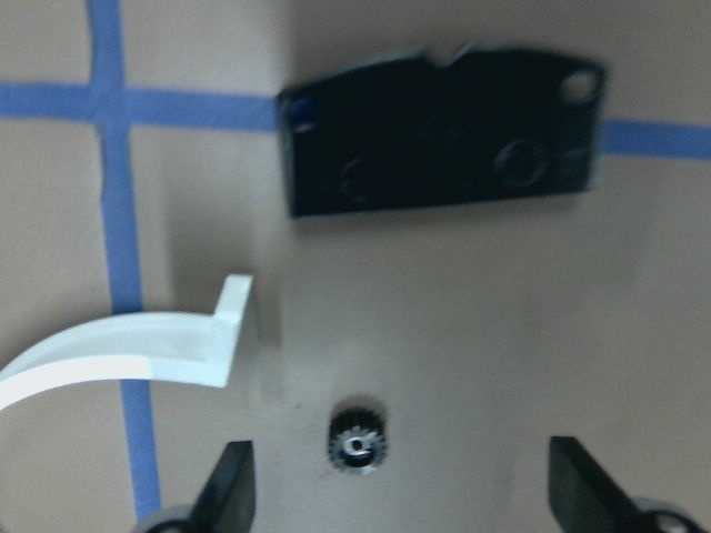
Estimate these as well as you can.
- Pick the farther one: pixel (453, 291) or pixel (516, 482).
- Pixel (516, 482).
- is pixel (562, 180) behind pixel (401, 360) depth-wise
- Nope.
- What is the distance between pixel (368, 264) and pixel (562, 180), measured point to point (m)?
- 0.063 m.
- Estimate how far from the lens pixel (186, 493) is. Measure in m.
- 0.196 m.
- Work out how far pixel (671, 185) is from the camera's viewpoint. Measure in m.
- 0.161 m.
- From where this photo was taken, how far away is pixel (368, 264) (m)?
- 0.166 m.
- Straight-line distance, pixel (186, 493) to pixel (516, 482) (m)?
- 0.128 m.
